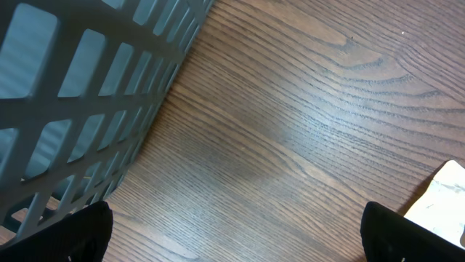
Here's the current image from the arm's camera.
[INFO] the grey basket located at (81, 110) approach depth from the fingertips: 2 cm
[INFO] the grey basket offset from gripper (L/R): 6 cm left
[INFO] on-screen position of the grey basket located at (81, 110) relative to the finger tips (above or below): above
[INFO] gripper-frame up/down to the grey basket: 4 cm up
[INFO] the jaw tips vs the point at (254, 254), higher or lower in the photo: higher
